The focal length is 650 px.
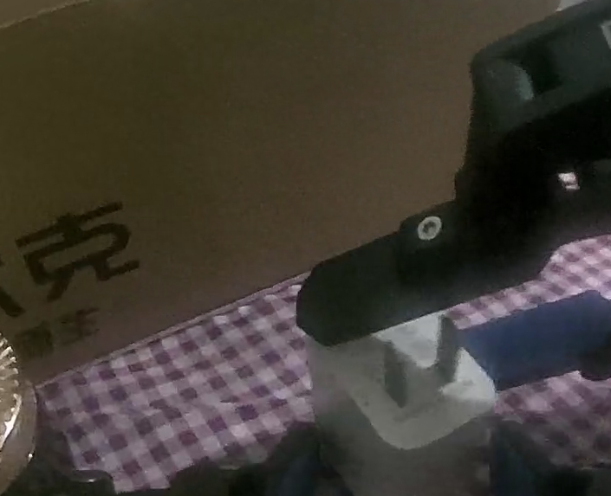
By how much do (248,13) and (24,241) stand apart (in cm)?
8.7

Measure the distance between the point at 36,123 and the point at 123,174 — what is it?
0.100 feet

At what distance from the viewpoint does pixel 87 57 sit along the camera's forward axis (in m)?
0.15

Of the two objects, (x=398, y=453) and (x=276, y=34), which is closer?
(x=398, y=453)

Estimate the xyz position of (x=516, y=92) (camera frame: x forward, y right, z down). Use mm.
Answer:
(85, 29, -22)

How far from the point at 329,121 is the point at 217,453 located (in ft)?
0.34

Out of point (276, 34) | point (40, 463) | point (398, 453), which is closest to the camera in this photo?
point (398, 453)

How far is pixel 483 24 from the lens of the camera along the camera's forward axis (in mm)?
201

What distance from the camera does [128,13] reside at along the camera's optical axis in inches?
5.81

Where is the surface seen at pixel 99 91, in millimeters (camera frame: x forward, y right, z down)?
(156, -53, -40)

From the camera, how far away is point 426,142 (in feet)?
0.74

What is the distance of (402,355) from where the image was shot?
12.6 centimetres

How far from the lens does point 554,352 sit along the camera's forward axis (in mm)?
149

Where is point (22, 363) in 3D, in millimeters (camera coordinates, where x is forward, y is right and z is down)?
(192, -92, 35)

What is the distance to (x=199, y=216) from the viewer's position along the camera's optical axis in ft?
0.65

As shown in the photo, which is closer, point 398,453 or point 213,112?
point 398,453

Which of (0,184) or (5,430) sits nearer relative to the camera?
(5,430)

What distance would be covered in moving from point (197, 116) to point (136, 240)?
0.04m

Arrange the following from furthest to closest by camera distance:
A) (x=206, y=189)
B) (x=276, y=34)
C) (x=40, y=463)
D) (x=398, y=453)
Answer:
(x=206, y=189) → (x=276, y=34) → (x=40, y=463) → (x=398, y=453)

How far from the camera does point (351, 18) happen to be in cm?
17.8

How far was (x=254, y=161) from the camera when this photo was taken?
7.64 inches

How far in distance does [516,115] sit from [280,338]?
0.470 feet

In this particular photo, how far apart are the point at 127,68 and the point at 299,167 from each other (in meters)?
0.07
